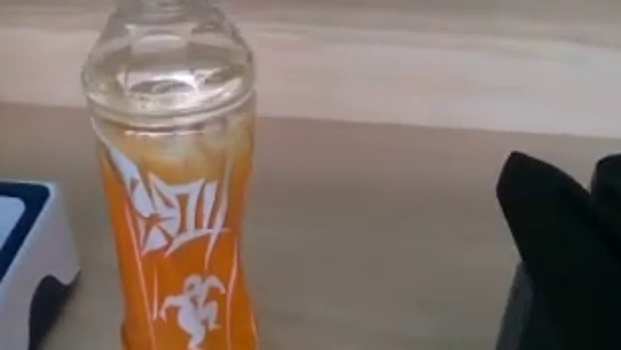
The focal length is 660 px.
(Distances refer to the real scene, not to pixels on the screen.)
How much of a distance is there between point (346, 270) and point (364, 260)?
1.6 cm

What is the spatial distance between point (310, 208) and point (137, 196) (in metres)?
0.234

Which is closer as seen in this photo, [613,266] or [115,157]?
[613,266]

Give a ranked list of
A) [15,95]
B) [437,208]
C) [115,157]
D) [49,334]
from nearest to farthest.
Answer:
1. [115,157]
2. [49,334]
3. [437,208]
4. [15,95]

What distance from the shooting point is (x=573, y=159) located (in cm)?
56.0

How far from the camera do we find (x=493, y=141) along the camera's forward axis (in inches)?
22.95

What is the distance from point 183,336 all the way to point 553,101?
1.336 ft

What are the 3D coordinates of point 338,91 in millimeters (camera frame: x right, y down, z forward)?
(22, -72, 595)

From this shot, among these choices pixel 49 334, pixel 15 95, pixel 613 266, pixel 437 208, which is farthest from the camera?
pixel 15 95

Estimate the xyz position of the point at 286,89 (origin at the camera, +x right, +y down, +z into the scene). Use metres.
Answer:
(-0.024, -0.075, 0.595)

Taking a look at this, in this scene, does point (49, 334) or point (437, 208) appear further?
point (437, 208)

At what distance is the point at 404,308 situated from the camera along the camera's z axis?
40.0 cm

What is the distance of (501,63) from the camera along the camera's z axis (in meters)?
0.571

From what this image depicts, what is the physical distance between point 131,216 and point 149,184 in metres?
0.020

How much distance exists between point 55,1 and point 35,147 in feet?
0.450

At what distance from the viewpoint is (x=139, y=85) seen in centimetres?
25.0

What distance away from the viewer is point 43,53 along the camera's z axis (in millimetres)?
605

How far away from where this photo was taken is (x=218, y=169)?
0.268 m

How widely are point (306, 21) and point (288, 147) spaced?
4.24 inches

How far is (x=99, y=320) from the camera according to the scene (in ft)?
1.234

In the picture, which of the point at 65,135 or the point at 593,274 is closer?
the point at 593,274

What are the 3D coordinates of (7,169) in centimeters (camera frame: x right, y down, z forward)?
(-25.5, -0.4, 52.1)

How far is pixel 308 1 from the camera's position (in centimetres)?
55.7
